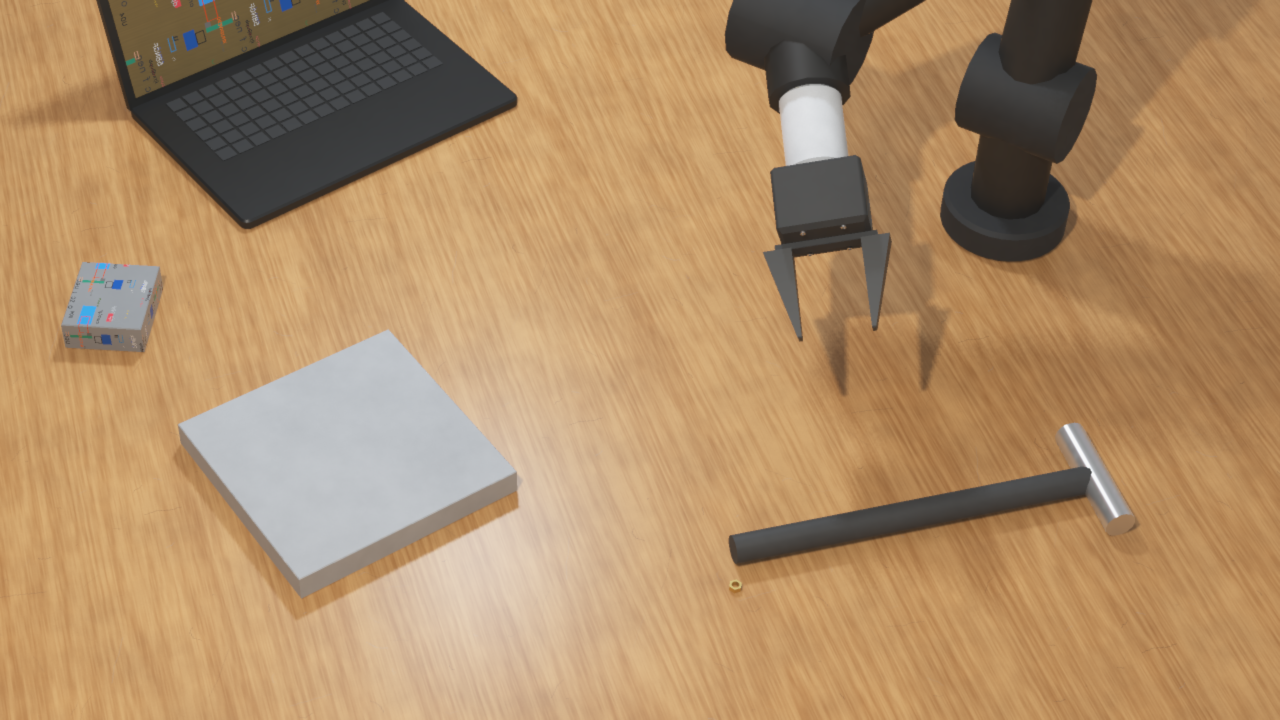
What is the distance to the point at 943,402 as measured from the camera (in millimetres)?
2048

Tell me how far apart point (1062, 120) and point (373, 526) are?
2.365 ft

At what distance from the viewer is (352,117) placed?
90.18 inches

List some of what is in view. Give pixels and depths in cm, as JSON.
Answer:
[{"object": "laptop", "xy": [292, 92], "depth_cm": 231.6}]

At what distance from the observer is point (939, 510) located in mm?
1926

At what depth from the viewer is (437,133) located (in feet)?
7.470

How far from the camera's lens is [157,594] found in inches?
73.37

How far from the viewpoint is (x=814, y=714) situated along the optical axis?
70.80 inches

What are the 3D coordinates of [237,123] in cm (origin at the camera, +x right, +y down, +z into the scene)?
(-40.3, -23.7, 227.7)

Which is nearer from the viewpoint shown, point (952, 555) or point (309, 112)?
point (952, 555)

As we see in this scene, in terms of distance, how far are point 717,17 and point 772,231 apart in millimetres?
348

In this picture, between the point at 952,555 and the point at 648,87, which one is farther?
the point at 648,87

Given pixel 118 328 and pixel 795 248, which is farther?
pixel 118 328

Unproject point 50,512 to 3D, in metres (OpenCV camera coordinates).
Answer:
(-0.498, 0.129, 1.923)

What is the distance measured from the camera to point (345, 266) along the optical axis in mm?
2151

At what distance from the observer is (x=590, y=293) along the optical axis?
213.5 cm

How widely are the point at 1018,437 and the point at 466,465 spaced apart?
0.491m

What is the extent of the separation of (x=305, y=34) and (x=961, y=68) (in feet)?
2.266
